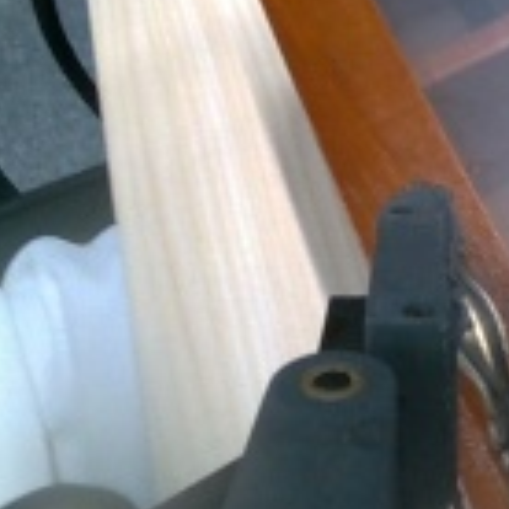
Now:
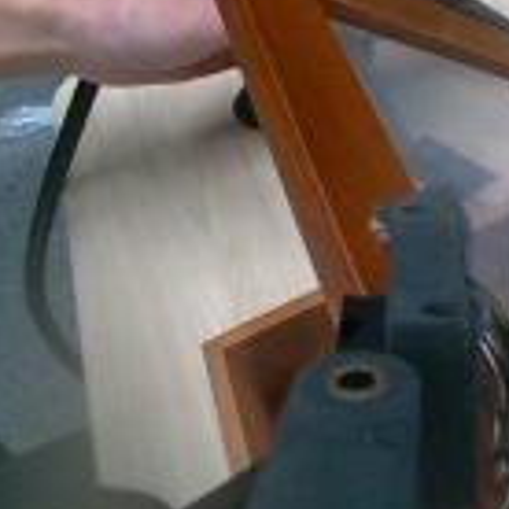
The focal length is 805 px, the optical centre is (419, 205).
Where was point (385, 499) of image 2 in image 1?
on the gripper
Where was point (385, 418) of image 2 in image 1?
on the gripper
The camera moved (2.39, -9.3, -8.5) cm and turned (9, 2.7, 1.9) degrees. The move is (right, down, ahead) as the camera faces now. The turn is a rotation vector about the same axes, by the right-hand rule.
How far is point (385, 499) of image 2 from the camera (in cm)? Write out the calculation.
In image 1: it moves with the camera, so can't triangulate
Depth by eye ≈ 5.8 cm
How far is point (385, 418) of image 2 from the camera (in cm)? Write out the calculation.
In image 1: it moves with the camera, so can't triangulate
Depth by eye ≈ 6.6 cm
